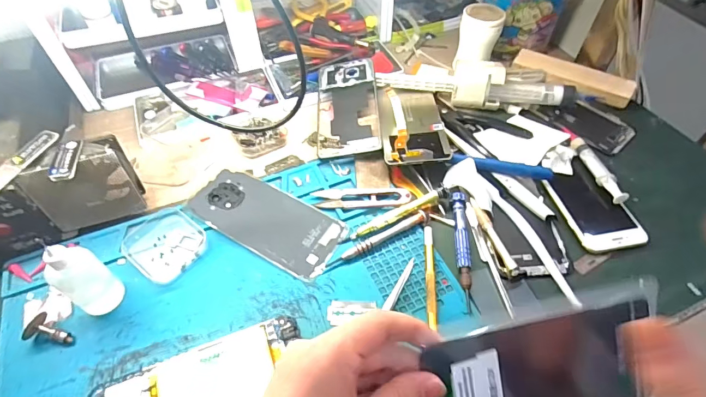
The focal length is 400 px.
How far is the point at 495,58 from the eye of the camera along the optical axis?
585 mm

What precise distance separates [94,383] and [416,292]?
0.271 metres

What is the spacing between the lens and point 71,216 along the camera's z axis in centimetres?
38.1

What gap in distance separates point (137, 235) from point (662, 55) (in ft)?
4.086

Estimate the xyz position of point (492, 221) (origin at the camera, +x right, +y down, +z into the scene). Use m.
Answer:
(0.142, 0.023, 0.405)

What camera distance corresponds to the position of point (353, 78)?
511 millimetres

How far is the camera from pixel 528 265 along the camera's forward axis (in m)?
0.376

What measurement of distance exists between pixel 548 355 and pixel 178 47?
1.994 ft

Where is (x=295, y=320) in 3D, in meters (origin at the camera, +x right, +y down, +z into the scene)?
(-0.049, 0.105, 0.340)

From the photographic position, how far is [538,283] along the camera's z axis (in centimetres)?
36.3

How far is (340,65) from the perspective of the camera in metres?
0.533

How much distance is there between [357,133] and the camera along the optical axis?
1.612ft

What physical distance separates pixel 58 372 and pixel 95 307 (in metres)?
0.053

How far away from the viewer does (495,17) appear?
502 mm

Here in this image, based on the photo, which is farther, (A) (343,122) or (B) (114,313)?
(A) (343,122)

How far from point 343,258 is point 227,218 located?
128 mm

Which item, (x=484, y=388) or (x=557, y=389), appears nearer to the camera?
(x=484, y=388)

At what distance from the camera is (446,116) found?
492 mm

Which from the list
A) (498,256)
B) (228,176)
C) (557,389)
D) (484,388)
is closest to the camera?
(484,388)

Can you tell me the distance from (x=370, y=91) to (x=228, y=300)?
300mm

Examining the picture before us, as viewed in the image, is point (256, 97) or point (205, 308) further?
point (256, 97)

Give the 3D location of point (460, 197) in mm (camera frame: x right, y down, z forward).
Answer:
(110, -1, 406)

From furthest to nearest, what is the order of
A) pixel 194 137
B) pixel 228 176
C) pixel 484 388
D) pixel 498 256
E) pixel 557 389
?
1. pixel 194 137
2. pixel 228 176
3. pixel 498 256
4. pixel 557 389
5. pixel 484 388
